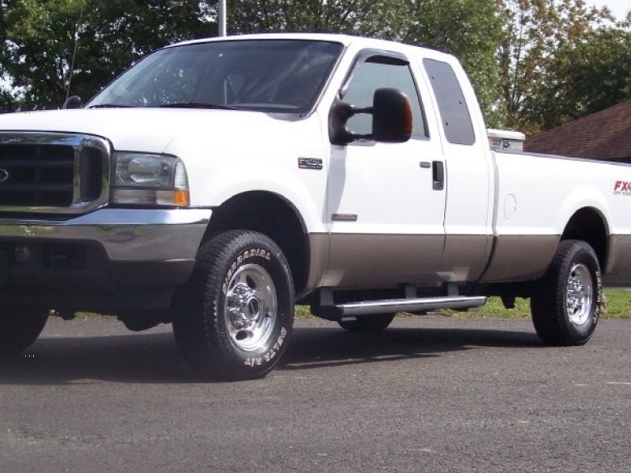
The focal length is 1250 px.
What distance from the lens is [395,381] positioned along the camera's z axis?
25.2 ft

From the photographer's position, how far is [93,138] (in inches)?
269

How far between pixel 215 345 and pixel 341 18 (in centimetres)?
3093

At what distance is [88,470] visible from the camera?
15.8 feet

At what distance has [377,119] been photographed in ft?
26.6

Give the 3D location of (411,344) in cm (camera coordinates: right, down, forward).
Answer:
(79, 90, 1033)

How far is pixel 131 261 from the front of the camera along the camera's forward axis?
22.1 feet

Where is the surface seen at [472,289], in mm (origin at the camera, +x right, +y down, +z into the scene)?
(1219, 417, 9770)

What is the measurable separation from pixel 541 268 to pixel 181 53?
11.3 ft

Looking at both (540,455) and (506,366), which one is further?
(506,366)

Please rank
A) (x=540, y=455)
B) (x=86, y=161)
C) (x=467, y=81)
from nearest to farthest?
1. (x=540, y=455)
2. (x=86, y=161)
3. (x=467, y=81)

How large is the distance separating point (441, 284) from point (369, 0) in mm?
28197

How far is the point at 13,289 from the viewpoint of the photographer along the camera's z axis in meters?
7.08

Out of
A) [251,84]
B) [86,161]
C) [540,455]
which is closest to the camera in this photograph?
[540,455]

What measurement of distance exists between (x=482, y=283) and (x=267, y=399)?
3.51 meters

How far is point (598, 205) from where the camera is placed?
10742 millimetres

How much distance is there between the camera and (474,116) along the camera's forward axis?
954 centimetres

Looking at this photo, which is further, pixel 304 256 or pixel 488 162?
pixel 488 162

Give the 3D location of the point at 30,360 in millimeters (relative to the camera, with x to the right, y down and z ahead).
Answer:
(-1876, 814, 8151)

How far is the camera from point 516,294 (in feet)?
34.7

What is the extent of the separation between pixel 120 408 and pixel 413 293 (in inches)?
129

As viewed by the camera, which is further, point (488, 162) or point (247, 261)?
point (488, 162)

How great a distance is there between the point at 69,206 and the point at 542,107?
47.0 m
